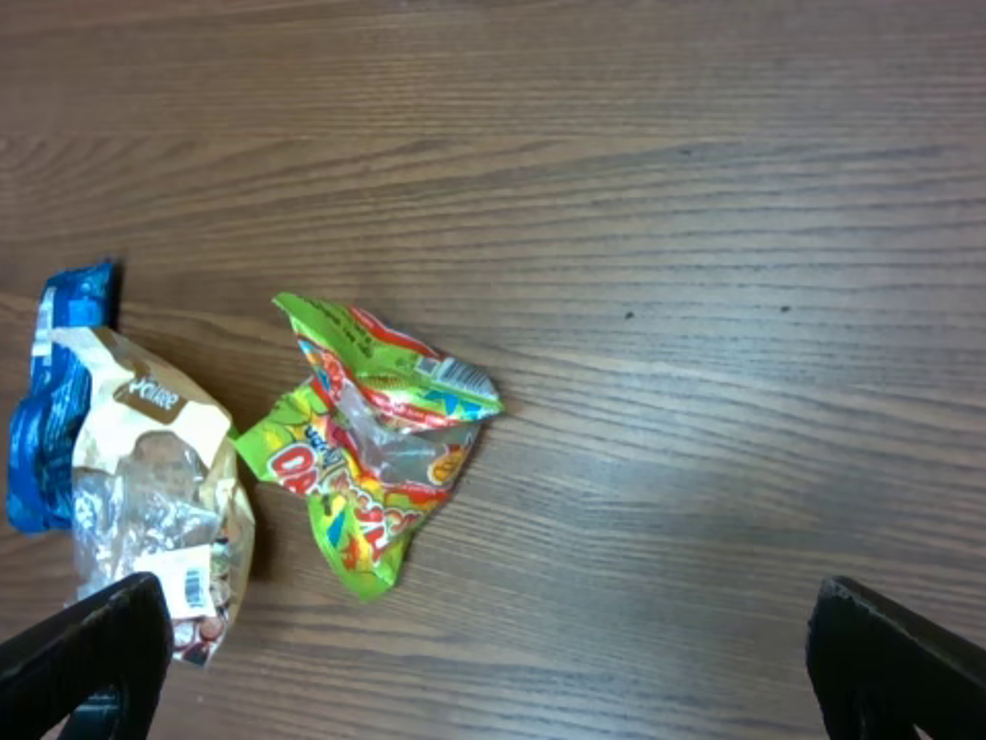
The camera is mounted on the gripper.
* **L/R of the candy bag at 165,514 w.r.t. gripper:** Left.
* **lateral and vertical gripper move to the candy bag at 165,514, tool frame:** Left: 0.19 m, down: 0.17 m.
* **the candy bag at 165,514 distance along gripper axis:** 0.25 m.
